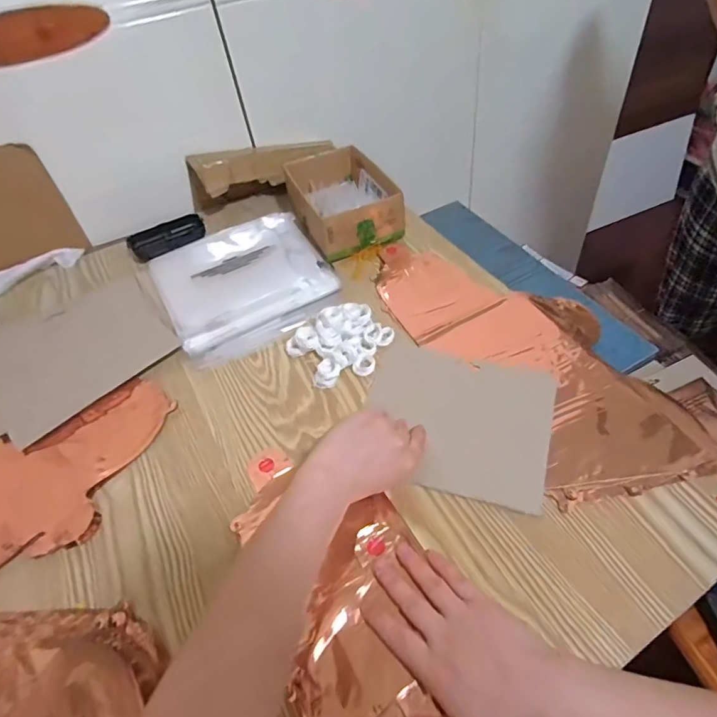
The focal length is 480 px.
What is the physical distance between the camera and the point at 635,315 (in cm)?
87.0

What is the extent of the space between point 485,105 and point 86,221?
104.4 centimetres

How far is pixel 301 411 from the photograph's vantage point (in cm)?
52.9

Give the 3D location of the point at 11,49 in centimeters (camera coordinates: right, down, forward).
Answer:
(-41.8, -37.5, 60.4)

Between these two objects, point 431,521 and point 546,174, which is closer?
point 431,521

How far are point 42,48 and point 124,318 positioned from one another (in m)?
0.345

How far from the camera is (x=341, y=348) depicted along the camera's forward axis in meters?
0.562

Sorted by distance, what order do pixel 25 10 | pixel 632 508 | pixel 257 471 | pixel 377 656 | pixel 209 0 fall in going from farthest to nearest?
pixel 209 0 > pixel 25 10 > pixel 257 471 > pixel 632 508 > pixel 377 656

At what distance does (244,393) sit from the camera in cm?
55.5

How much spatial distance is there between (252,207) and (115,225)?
0.213 m

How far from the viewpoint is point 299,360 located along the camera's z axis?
1.908ft

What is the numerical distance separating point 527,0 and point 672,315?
783 mm

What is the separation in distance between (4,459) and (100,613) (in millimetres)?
218

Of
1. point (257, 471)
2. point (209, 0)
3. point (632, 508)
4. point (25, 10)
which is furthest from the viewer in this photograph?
point (209, 0)

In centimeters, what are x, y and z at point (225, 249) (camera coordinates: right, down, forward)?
(-19.3, -16.0, 71.6)

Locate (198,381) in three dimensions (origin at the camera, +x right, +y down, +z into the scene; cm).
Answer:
(-18.3, 2.6, 57.2)

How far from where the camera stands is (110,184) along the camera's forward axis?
0.751m

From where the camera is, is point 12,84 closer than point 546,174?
Yes

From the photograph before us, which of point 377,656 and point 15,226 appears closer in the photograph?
point 377,656

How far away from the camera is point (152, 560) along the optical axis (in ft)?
1.460

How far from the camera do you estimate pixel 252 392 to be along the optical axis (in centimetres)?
55.4

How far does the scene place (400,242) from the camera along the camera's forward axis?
27.66 inches

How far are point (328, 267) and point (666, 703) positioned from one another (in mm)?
562
